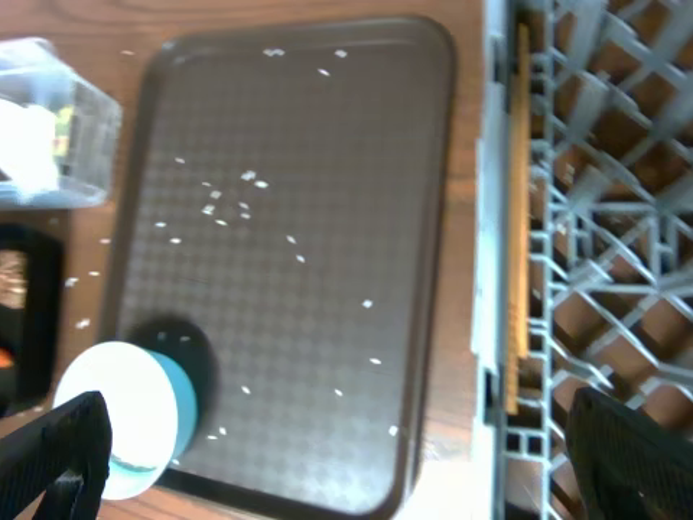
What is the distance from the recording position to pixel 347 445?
0.36 m

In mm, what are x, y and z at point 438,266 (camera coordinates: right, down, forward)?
(70, 5, 357)

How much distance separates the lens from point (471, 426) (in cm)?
33.5

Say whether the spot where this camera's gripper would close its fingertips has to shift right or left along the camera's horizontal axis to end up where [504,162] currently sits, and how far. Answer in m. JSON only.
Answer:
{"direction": "right", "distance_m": 0.095}

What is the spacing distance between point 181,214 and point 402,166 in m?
0.21

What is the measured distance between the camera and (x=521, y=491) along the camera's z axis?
314mm

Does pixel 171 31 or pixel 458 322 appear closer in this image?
pixel 458 322

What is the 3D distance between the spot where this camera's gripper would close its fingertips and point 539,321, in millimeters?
256

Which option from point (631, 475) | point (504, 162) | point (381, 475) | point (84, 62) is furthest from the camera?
point (84, 62)

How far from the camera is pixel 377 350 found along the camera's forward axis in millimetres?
360

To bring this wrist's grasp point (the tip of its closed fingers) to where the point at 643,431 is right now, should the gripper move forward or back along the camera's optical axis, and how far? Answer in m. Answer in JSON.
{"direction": "back", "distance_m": 0.023}

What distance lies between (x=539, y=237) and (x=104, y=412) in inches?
11.65

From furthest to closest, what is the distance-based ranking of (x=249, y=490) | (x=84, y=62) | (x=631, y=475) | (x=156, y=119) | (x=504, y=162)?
(x=84, y=62) > (x=156, y=119) > (x=249, y=490) > (x=504, y=162) > (x=631, y=475)

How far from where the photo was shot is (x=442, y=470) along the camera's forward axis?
1.101 ft

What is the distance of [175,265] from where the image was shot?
0.42 meters

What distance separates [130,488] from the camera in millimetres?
367

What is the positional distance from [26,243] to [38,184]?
8.3 centimetres

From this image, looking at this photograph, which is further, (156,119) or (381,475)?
(156,119)

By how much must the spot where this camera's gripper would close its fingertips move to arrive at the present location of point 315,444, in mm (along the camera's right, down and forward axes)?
(-23, 108, 268)

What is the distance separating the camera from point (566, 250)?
1.059 feet

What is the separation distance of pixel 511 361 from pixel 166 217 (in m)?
0.32

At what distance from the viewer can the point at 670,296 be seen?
299 millimetres

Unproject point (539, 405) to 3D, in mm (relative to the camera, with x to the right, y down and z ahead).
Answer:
(128, 96, 310)

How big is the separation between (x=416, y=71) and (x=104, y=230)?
0.33 metres

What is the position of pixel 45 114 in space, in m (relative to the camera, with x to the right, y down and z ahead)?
(-0.303, -0.146, 0.464)

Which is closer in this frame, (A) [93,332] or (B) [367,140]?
(B) [367,140]

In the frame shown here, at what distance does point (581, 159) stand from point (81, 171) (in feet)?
1.37
